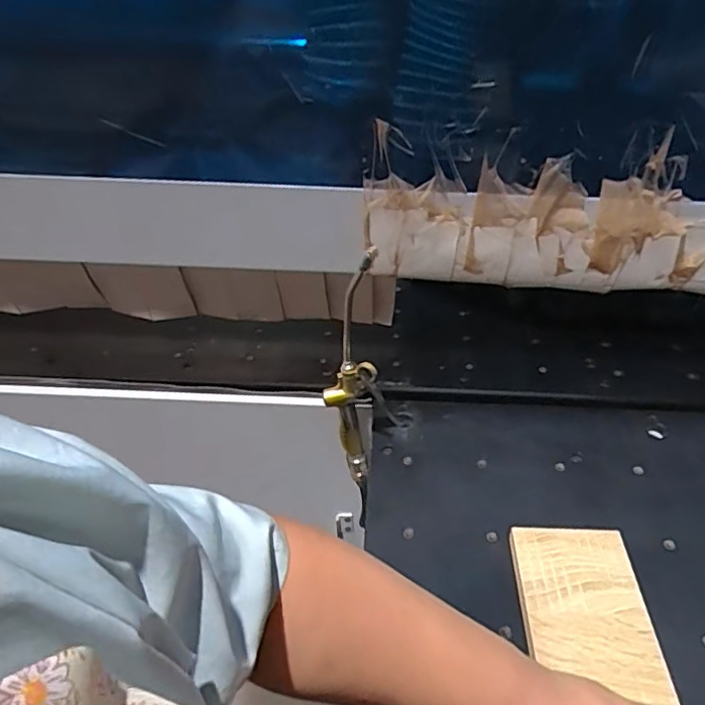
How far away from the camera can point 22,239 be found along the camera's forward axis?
529 mm

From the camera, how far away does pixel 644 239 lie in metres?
0.47

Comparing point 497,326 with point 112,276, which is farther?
point 497,326

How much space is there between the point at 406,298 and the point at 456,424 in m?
0.23

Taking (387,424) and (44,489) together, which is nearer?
(44,489)

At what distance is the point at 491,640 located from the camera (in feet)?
1.17

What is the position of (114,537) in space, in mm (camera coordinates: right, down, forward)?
(-95, 74, 239)

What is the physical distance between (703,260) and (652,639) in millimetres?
309

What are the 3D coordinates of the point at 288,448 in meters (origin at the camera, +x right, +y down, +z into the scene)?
(-0.086, 0.131, 0.803)

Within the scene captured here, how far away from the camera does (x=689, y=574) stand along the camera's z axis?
0.46 metres

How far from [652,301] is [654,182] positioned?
311 mm

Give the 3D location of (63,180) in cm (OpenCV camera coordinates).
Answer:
(-23.7, -14.2, 48.9)

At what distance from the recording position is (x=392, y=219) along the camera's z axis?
49.1 centimetres

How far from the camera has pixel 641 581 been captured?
454 millimetres

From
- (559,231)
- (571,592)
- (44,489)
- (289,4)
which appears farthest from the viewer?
(289,4)

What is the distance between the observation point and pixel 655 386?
648 millimetres

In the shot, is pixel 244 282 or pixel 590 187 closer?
pixel 590 187

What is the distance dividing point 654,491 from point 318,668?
1.187 feet

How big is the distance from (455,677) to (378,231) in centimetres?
33.5

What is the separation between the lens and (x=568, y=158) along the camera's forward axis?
447mm

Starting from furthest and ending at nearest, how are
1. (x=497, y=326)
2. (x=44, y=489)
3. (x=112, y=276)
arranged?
(x=497, y=326)
(x=112, y=276)
(x=44, y=489)

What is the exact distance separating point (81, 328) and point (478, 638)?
0.56 m

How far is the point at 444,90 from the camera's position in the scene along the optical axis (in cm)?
68.4
